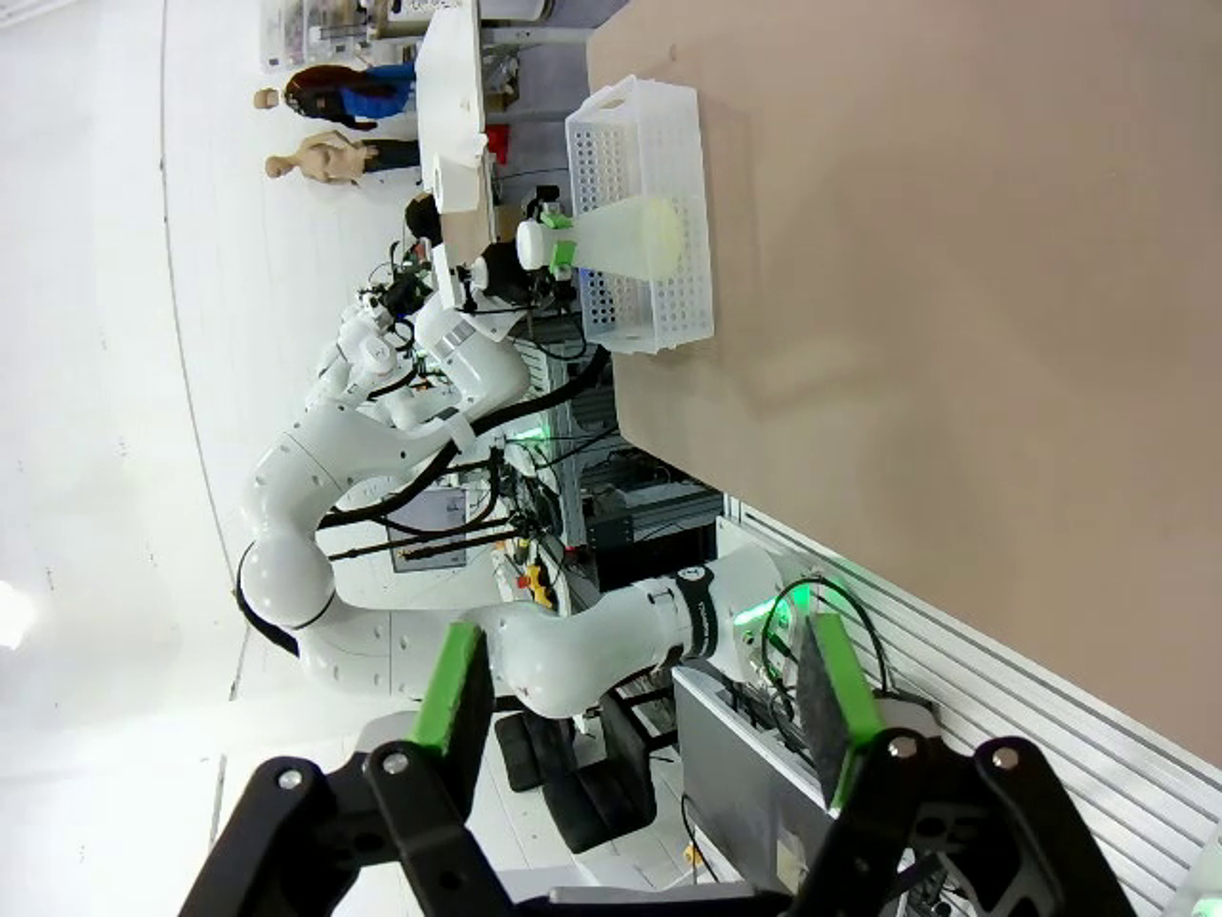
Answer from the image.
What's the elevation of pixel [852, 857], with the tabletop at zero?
32.4 cm
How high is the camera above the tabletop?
37.4 cm
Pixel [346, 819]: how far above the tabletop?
39.0 cm
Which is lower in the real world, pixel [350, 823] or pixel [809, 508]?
Pixel [809, 508]
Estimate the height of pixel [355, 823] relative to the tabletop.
38.8 cm
